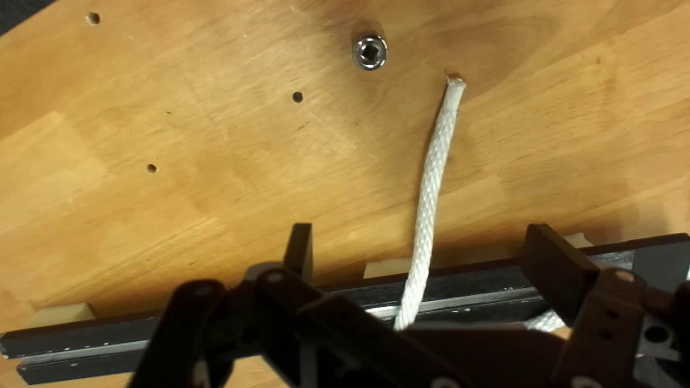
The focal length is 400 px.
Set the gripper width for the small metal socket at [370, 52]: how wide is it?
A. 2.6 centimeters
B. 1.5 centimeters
A
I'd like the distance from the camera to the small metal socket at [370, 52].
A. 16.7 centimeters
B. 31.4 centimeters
B
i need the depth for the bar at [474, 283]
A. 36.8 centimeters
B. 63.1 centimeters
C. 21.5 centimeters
A
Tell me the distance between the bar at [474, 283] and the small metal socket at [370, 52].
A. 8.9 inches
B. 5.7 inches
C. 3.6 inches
A
